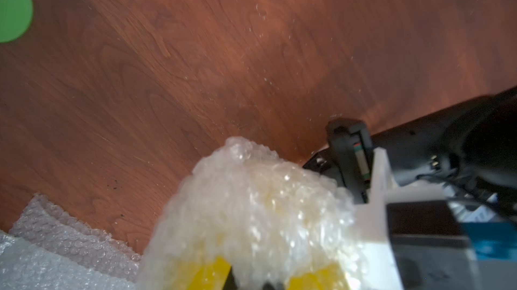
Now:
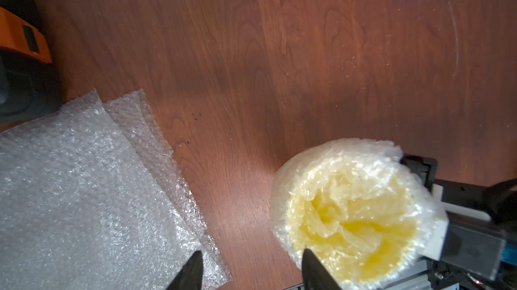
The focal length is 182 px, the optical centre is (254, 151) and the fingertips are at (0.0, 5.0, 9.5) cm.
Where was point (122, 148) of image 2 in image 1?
[54, 264]
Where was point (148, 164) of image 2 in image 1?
[93, 260]
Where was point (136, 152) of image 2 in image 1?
[71, 259]
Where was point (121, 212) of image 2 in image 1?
out of view
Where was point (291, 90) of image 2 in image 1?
[202, 94]
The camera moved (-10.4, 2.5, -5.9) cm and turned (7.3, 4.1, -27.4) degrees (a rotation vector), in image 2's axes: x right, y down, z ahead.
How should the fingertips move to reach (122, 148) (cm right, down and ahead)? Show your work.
Match in image 1: (54, 264)
Lens distortion: small
Without the rotation = (54, 264) rotated by (-7.3, -4.1, 27.4) degrees = (-32, 181)
Parallax in x = -32 − 122 = -154 px
Pixels from centre = -32 − 254 = -286 px
Depth = (focal length × move right − pixels from centre × move ahead) ÷ parallax = (182 × (-10.4) − (-286) × (-5.9)) ÷ (-154) = (-1892.8 − 1687.4) ÷ (-154) = -3580.2 ÷ (-154) = 23.2 cm
Right of the camera = (x − centre x) × depth ÷ focal length = (122 − 254) × 23.2 ÷ 182 = -16.8 cm
Down from the camera = (y − centre y) × depth ÷ focal length = (148 − 151) × 23.2 ÷ 182 = -0.4 cm
From the fingertips = (right, down, depth) − fingertips = (-16.8, -0.4, 23.2) − (0.0, 5.0, 9.5) = (-16.8, -5.4, 13.7) cm
Between the fingers? no
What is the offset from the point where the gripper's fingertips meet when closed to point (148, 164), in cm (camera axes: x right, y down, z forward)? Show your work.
Match in image 1: (93, 260)
Lens distortion: small
Without the rotation = (93, 260) rotated by (-7.3, -4.1, 27.4) degrees = (13, 198)
Parallax in x = 13 − 148 = -135 px
Pixels from centre = 13 − 254 = -241 px
Depth = (focal length × move right − pixels from centre × move ahead) ÷ parallax = (182 × (-10.4) − (-241) × (-5.9)) ÷ (-135) = (-1892.8 − 1421.9) ÷ (-135) = -3314.7 ÷ (-135) = 24.6 cm
Right of the camera ≈ -14.4 cm
Down from the camera ≈ 1.6 cm
From the fingertips = (right, down, depth) − fingertips = (-14.4, 1.6, 24.6) − (0.0, 5.0, 9.5) = (-14.4, -3.4, 15.1) cm
Between the fingers? no
